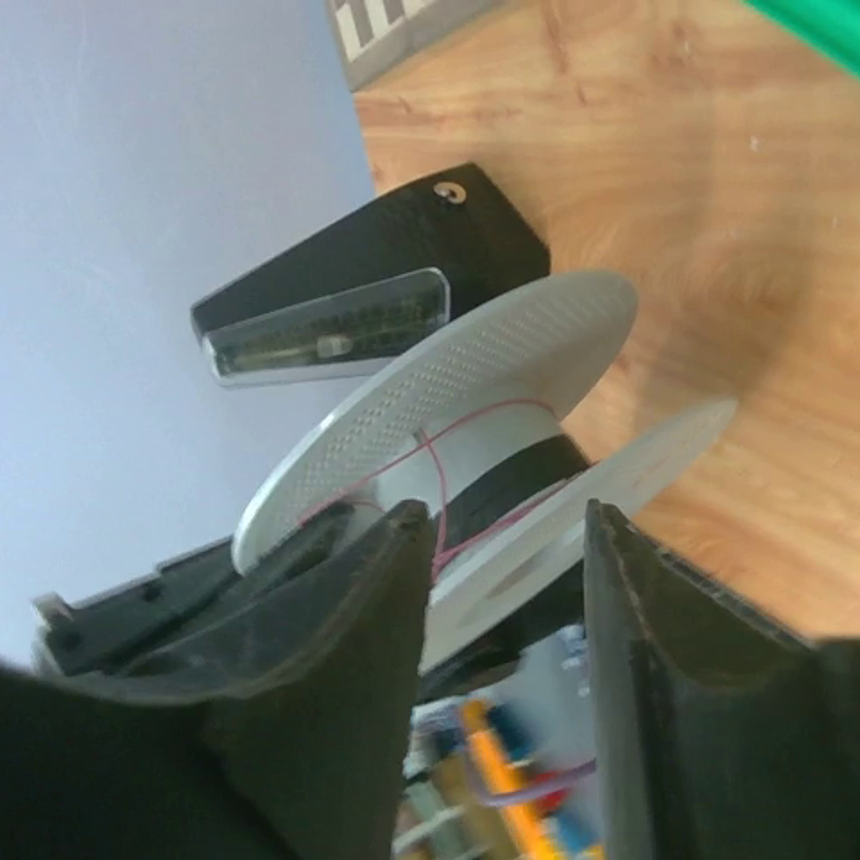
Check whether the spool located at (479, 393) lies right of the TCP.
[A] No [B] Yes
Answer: A
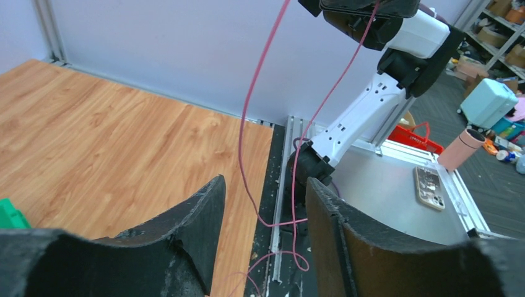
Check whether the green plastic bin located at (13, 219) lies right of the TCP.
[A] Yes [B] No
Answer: B
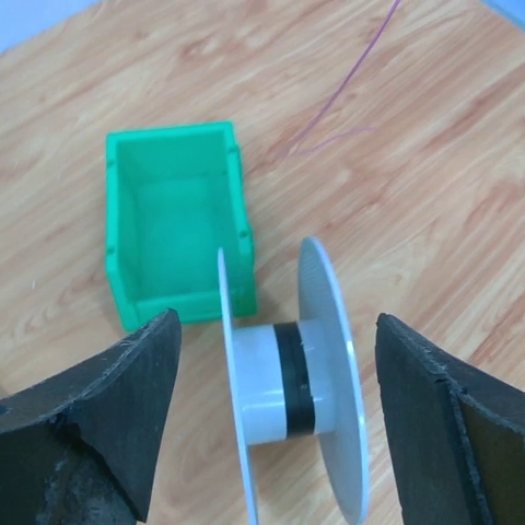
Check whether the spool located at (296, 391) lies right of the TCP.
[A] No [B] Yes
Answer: B
